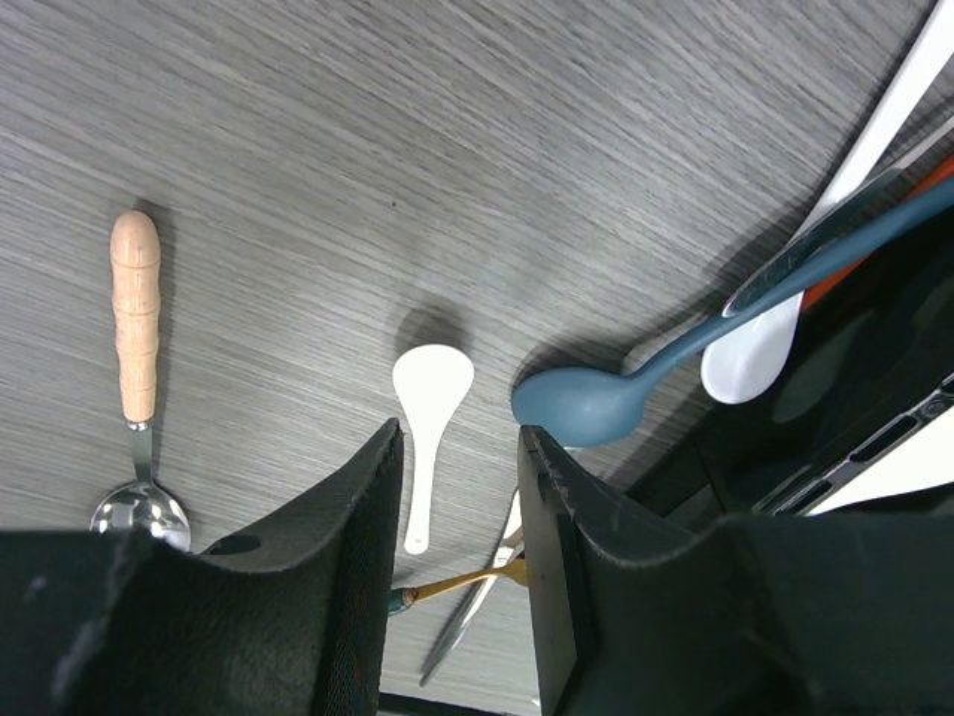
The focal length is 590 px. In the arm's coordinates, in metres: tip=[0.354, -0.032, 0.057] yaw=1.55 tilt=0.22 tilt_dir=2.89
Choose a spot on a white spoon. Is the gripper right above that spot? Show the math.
White spoon: at (433, 376)
Spot straight below the gripper: (460, 354)
Gap right in the image ≈ -0.008 m
Gap up in the image ≈ -0.010 m
Image right, in the arm's axes = (cos(yaw), sin(yaw)) = (cos(1.55), sin(1.55)) = (0.021, 1.000)
Image up, in the arm's axes = (-sin(yaw), cos(yaw)) = (-1.000, 0.021)
Move = gap right × image right + gap up × image up = -0.008 × (0.021, 1.000) + (-0.010) × (-1.000, 0.021) = (0.010, -0.008) m
New position = tip + move = (0.354, -0.032) + (0.010, -0.008) = (0.364, -0.040) m
Length of the move = √(0.010² + (-0.008)²) = 0.013 m
Lined up (within 0.02 m)? 0.013 < 0.02, so yes
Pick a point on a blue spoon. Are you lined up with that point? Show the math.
Blue spoon: at (588, 406)
Spot straight below the gripper: (460, 354)
Gap right in the image ≈ 0.040 m
Gap up in the image ≈ -0.020 m
Image right, in the arm's axes = (cos(yaw), sin(yaw)) = (cos(1.55), sin(1.55)) = (0.021, 1.000)
Image up, in the arm's axes = (-sin(yaw), cos(yaw)) = (-1.000, 0.021)
Move = gap right × image right + gap up × image up = 0.040 × (0.021, 1.000) + (-0.020) × (-1.000, 0.021) = (0.021, 0.040) m
New position = tip + move = (0.354, -0.032) + (0.021, 0.040) = (0.375, 0.008) m
Length of the move = √(0.021² + 0.040²) = 0.045 m
Lined up (within 0.02 m)? 0.045 ≥ 0.02, so no
